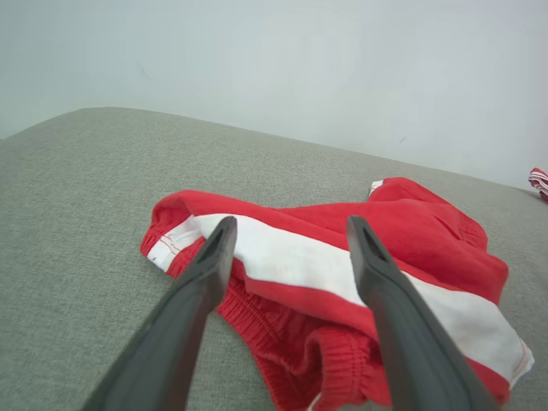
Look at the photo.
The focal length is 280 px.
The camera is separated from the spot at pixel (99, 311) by 16.1 cm.
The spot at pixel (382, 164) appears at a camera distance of 40.6 cm.
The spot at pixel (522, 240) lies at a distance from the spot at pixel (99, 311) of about 40.1 cm.
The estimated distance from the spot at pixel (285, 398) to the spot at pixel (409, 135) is 59.5 cm.
